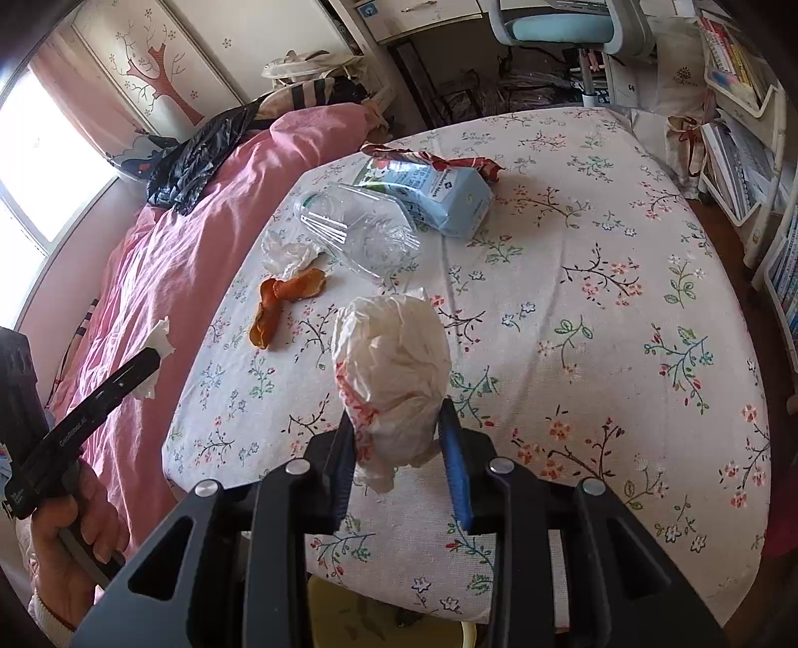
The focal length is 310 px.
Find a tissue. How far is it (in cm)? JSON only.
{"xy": [392, 361], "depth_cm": 10.9}
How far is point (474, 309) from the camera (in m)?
0.192
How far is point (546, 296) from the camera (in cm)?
17.2
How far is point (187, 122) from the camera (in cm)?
101.2
